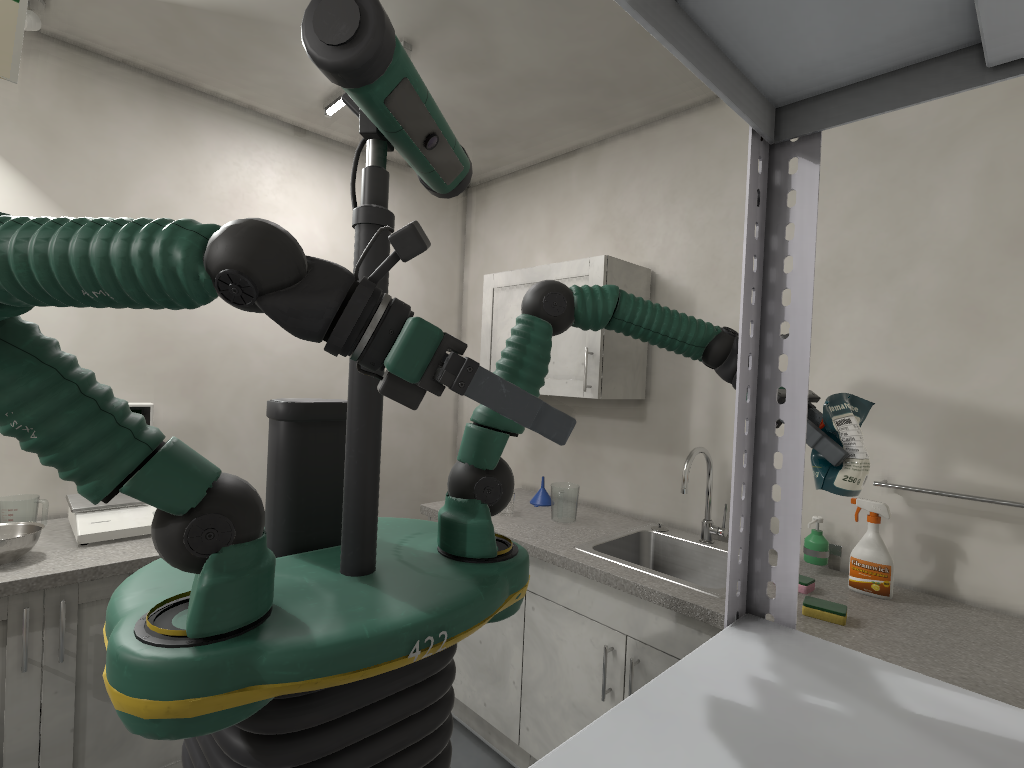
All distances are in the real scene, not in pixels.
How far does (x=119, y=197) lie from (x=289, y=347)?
2.724ft

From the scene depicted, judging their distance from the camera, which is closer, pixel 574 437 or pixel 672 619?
pixel 672 619

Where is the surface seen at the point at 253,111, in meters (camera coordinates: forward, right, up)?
(2.266, -1.126, 1.187)

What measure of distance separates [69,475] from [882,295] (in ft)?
6.439

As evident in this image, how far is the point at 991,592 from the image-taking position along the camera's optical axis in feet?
4.667

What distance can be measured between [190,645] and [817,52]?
28.63 inches

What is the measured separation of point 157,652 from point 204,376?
1938mm

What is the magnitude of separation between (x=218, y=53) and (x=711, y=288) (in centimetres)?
200.0

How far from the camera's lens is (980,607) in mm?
1438

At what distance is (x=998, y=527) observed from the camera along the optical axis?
141.5 centimetres

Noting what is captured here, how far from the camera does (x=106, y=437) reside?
1.634 ft

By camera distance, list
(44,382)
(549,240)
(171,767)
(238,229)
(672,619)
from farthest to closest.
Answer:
1. (549,240)
2. (171,767)
3. (672,619)
4. (44,382)
5. (238,229)

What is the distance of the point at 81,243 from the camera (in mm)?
381

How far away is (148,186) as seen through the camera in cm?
201.6

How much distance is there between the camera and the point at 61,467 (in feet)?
1.616

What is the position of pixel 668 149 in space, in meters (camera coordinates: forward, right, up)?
(2.154, 0.648, 0.971)

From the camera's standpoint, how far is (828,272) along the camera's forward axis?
1723 mm

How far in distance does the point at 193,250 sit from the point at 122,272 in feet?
0.179

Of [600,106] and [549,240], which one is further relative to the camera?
[549,240]

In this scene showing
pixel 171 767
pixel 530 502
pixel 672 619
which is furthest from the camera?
pixel 530 502

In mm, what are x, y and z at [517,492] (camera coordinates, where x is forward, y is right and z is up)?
(2618, 28, -546)

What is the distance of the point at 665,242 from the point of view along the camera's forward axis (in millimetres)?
2155

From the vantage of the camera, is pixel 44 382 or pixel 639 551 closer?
pixel 44 382
